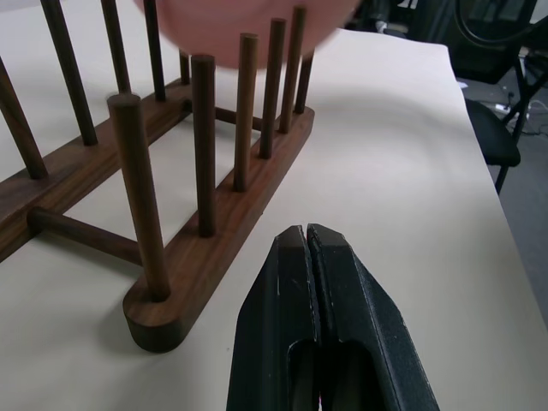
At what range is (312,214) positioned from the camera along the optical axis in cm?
20.0

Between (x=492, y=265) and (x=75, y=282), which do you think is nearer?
(x=75, y=282)

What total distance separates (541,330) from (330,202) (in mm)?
121

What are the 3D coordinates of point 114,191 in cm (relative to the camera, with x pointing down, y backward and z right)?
(-1.0, -19.8, -9.4)

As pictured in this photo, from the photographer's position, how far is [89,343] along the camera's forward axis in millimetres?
128

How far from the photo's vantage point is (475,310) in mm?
160

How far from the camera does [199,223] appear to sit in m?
0.15

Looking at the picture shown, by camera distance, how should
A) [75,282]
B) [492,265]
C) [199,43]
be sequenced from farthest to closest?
[199,43], [492,265], [75,282]

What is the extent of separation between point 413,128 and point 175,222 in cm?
22.8

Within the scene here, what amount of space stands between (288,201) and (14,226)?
139 mm

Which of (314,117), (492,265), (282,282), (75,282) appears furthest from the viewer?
(314,117)

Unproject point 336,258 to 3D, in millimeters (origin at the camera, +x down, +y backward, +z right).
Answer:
(11, -76, 14)

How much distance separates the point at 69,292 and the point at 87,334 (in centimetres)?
2.4

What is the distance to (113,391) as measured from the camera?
116 mm

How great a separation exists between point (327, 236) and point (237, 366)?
3.8 cm

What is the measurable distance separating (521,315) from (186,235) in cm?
16.4

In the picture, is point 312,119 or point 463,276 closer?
point 463,276

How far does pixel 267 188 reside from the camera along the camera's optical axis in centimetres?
19.4

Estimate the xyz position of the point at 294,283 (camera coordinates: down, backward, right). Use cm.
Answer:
(1.6, -7.0, 0.4)

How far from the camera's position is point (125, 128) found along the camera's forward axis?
0.08 metres

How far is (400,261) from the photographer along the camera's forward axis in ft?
0.59

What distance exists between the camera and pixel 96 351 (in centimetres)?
12.6
